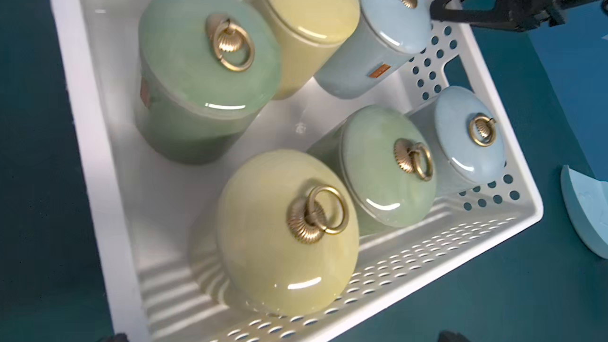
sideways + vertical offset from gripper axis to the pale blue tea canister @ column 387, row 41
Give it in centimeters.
right by 7.7 cm, up by 5.1 cm
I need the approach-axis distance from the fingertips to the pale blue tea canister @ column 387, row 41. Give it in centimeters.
19.1 cm
